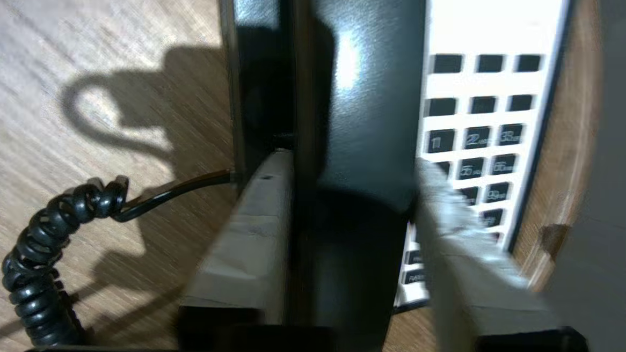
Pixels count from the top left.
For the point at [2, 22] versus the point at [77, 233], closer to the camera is the point at [2, 22].
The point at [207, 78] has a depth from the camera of 0.16 metres.
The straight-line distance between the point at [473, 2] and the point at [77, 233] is 0.20 metres.
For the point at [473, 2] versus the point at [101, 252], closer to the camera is the point at [473, 2].
